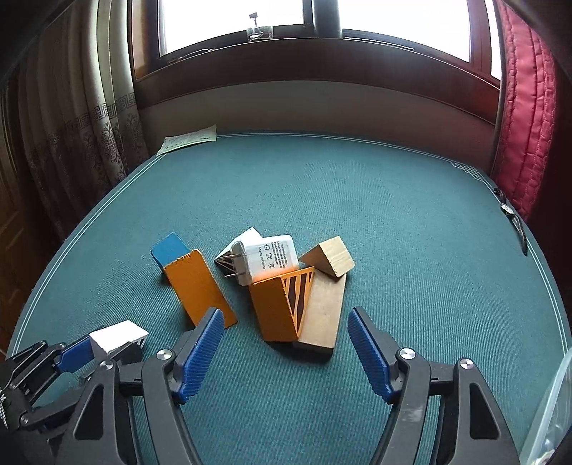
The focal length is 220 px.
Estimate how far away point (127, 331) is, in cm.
12.0
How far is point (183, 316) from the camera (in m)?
0.153
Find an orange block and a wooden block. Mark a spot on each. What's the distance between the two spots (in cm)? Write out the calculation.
Orange block: at (193, 283), depth ≈ 14.0 cm
Wooden block: at (330, 257), depth ≈ 15.7 cm
Offset across the image ≈ 9.7 cm
Depth offset = 15.7 - 14.0 = 1.7 cm
Distance = sqrt(offset across the image^2 + depth offset^2) = sqrt(9.7^2 + 1.7^2) = 9.8 cm
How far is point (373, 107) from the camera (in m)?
0.384
